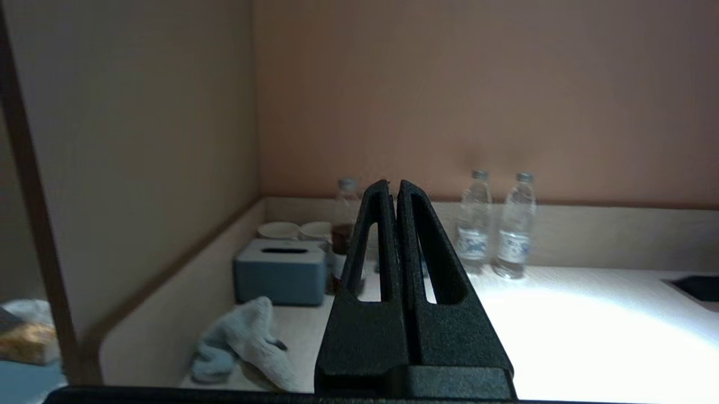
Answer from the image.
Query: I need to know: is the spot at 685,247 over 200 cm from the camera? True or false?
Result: false
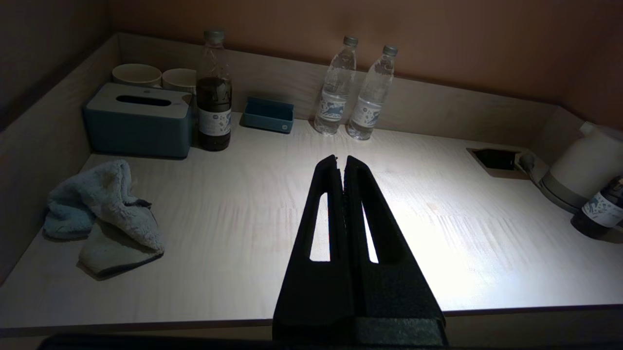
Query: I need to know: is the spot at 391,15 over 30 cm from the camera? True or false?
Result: true
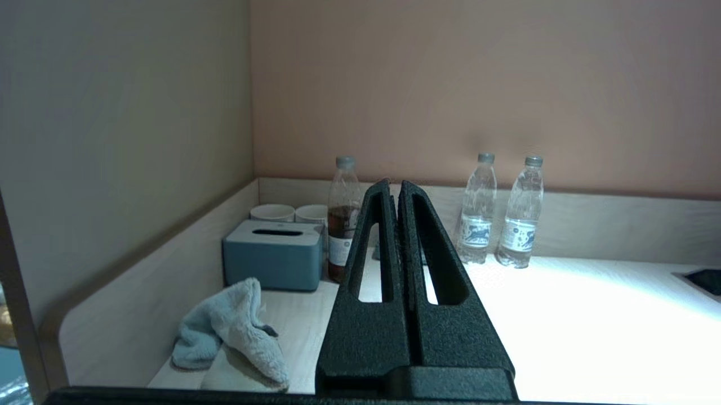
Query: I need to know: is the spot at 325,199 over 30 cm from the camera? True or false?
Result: true
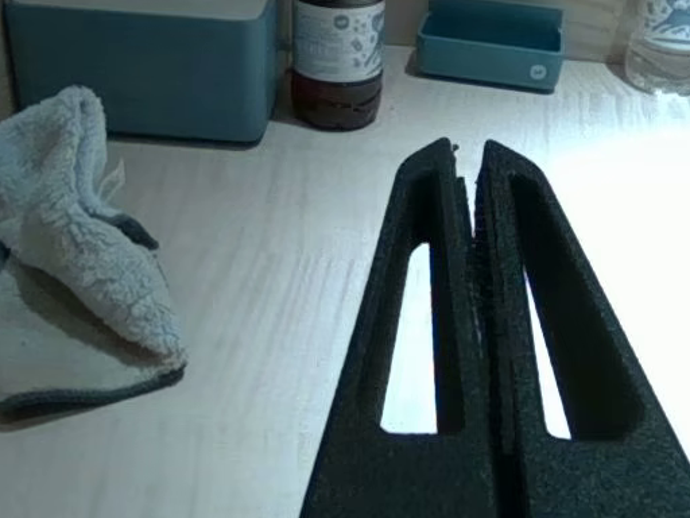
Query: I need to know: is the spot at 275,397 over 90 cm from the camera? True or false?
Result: false
